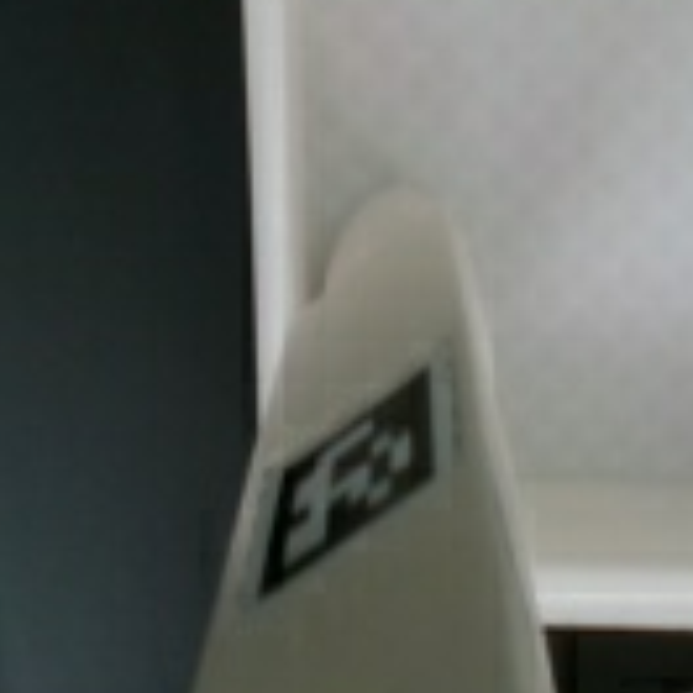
which one closer to camera, the point at (x=317, y=60) or the point at (x=60, y=574)? Tell me briefly.

The point at (x=317, y=60) is the nearer one.

What's the depth to the point at (x=543, y=291)? In centimetres, please. Tell me briefly.

Maybe 16.9 cm.

Which one is closer up, the point at (x=391, y=527) or the point at (x=196, y=601)? Tell me briefly.

Closer: the point at (x=391, y=527)

From the camera, how far is the point at (x=580, y=496)? In centimetres, please. Tell me briefly.

It's 17.0 cm away.

Find the depth of the point at (x=669, y=322). In centimetres, please. Tell me briefly.

It's roughly 16.8 cm from the lens.

Not the pixel distance, the real one: how far is the point at (x=196, y=601) from the point at (x=669, y=322)? In centimetres, please. Tell me briefly.

About 10.9 cm apart.

